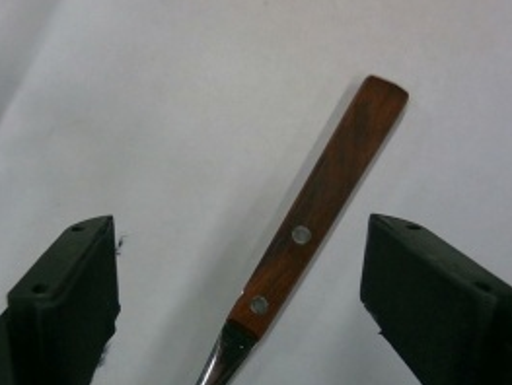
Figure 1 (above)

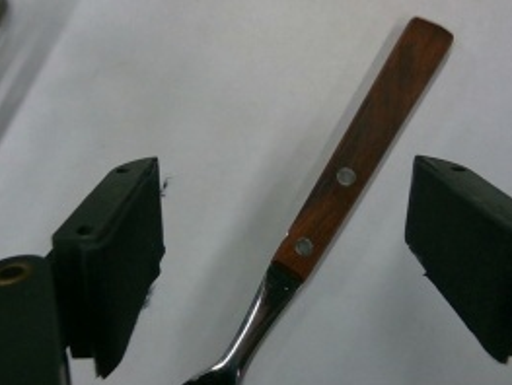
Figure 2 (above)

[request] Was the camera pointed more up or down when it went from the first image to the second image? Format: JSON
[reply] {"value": "down"}
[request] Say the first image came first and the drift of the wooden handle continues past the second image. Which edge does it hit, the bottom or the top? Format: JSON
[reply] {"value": "the top"}
